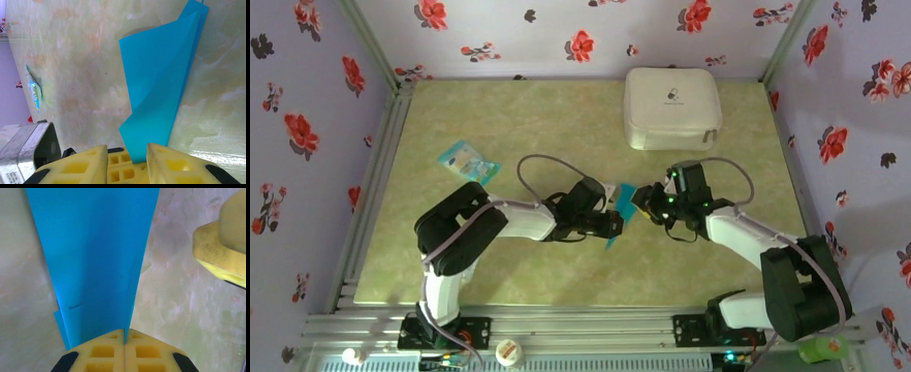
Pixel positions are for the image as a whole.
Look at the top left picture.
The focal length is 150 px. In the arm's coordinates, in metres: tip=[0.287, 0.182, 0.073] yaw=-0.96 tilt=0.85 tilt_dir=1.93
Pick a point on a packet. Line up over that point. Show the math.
Packet: at (33, 90)
Spot straight below the gripper: (174, 122)
Gap right in the picture: about -0.404 m
Gap up in the picture: about -0.027 m, ignoring height (the point only appears above the landing spot because of the viewpoint)
Picture right, in the arm's axes = (cos(yaw), sin(yaw)) = (cos(-0.96), sin(-0.96)) = (0.574, -0.819)
Picture up, in the arm's axes = (-sin(yaw), cos(yaw)) = (0.819, 0.574)
Move = gap right * picture right + gap up * picture up = -0.404 * (0.574, -0.819) + (-0.027) * (0.819, 0.574) = (-0.254, 0.315) m
Target = tip + move = (0.287, 0.182) + (-0.254, 0.315) = (0.033, 0.497) m
Length of the move = sqrt((-0.254)^2 + 0.315^2) = 0.405 m
Lined up to begin with (within 0.02 m)? 0.405 >= 0.02, so no
